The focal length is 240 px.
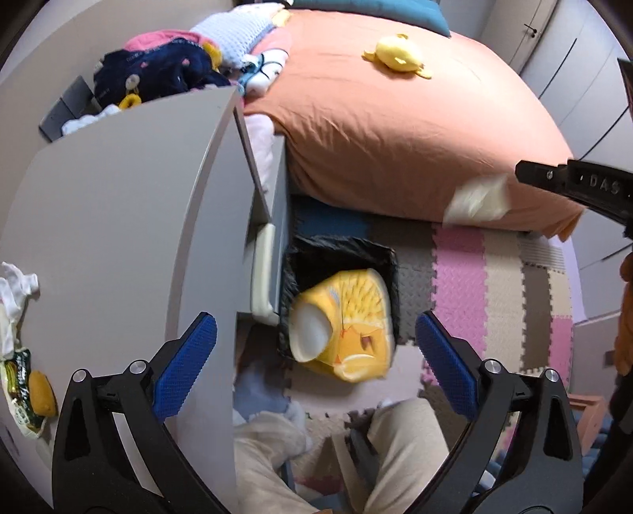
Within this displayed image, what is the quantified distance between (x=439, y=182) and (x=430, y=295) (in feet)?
1.442

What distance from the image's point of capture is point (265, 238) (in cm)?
48.3

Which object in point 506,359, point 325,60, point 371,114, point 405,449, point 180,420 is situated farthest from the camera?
point 506,359

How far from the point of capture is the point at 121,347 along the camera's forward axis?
0.391 feet

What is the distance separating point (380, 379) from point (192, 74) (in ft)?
3.403

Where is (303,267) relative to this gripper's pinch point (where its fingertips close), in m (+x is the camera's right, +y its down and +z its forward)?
(-0.046, 0.012, 0.657)

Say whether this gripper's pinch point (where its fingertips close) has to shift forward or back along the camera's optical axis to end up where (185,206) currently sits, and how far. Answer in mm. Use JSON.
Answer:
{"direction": "forward", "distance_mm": 26}

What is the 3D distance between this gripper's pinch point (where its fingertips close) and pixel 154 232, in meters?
0.129

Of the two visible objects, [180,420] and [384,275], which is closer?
[180,420]

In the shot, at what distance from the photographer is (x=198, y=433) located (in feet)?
0.498

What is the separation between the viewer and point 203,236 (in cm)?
18.5

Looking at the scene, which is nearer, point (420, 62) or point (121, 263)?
point (121, 263)

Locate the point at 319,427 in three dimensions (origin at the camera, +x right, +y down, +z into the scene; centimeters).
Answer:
(0.7, 62.3, 70.7)

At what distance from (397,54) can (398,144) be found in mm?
395

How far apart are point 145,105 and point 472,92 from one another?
1.116 meters

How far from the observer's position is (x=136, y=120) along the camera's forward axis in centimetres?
19.2

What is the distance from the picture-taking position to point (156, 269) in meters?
0.140

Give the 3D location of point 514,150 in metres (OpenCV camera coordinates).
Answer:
(0.715, -0.371, 0.616)

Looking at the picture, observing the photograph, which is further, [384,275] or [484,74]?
[484,74]

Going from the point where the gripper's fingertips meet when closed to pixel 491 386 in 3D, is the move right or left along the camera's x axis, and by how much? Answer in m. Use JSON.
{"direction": "right", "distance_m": 0.055}

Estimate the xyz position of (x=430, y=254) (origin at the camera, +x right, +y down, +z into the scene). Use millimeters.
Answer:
(469, 7, 942)

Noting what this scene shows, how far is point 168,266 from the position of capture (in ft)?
0.462

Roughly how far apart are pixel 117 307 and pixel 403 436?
508 mm

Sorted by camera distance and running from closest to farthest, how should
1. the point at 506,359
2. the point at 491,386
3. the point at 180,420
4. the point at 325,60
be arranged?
the point at 491,386
the point at 180,420
the point at 325,60
the point at 506,359

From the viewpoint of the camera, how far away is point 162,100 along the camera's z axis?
0.661 ft

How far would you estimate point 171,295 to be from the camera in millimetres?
136

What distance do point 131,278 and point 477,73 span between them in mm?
1493
